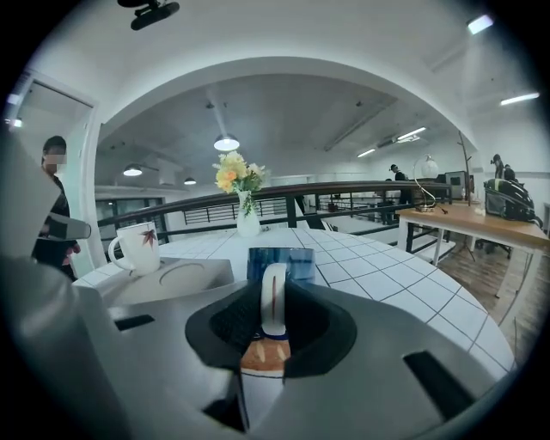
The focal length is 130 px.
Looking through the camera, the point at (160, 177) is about 3161 mm away.
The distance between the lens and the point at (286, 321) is 87 mm.
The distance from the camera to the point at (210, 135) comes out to 3088 mm.
